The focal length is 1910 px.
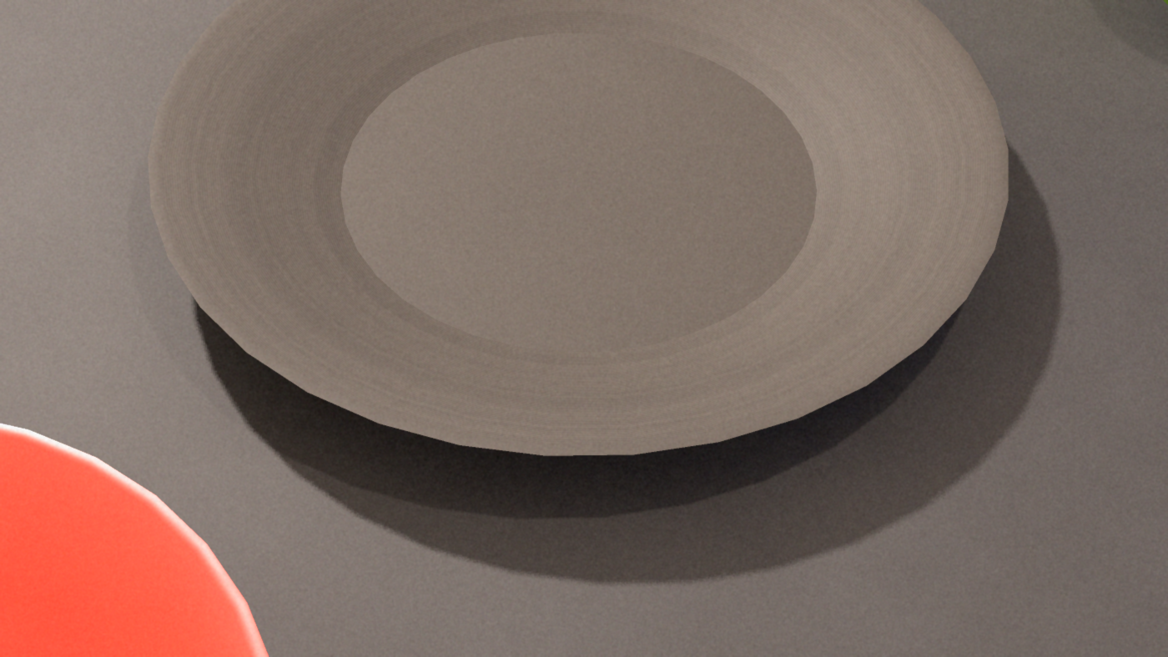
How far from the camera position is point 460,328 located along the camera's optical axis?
1.427 ft

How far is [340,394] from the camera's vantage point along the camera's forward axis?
399mm

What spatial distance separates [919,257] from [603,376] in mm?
79

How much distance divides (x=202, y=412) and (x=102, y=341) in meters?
0.034

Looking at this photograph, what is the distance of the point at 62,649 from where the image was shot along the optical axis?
36.8 cm

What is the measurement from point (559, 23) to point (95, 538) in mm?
205

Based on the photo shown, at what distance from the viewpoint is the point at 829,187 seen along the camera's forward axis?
46.8 centimetres

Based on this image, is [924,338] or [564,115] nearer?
[924,338]

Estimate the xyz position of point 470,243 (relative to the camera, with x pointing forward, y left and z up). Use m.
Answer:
(0.455, 0.027, 0.020)

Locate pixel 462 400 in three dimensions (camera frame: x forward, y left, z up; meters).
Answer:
(0.405, 0.026, -0.015)

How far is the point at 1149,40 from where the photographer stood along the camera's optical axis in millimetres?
517

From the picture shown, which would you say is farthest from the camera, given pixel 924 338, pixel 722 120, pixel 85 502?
pixel 722 120

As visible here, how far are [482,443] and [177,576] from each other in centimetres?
6.7

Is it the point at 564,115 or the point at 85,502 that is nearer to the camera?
the point at 85,502

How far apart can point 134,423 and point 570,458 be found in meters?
0.096

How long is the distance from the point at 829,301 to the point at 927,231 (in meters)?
0.031

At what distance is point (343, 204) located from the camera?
0.464m

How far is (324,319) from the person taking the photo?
425 mm

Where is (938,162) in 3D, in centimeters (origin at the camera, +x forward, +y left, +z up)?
(45.9, -8.6, 4.0)

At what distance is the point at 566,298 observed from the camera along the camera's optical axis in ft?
1.450

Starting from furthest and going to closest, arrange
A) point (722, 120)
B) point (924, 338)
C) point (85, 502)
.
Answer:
point (722, 120), point (924, 338), point (85, 502)

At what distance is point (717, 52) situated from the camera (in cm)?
50.4

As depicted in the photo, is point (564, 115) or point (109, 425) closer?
point (109, 425)
